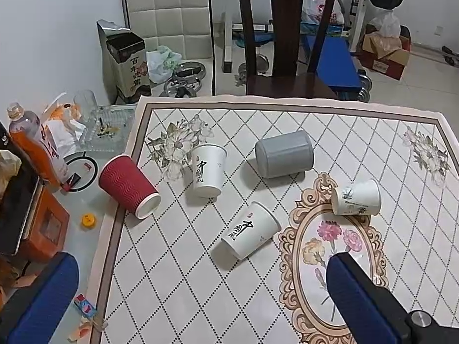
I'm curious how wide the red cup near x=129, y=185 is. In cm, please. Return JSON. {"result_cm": 7.4}
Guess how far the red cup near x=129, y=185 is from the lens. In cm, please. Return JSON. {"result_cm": 56.1}
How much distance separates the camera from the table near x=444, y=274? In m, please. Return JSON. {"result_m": 0.450}
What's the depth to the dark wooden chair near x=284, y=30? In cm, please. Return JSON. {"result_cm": 120.4}
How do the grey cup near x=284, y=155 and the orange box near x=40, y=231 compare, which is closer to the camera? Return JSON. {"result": "orange box"}
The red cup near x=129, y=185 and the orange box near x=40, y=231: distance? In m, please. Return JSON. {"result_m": 0.191}
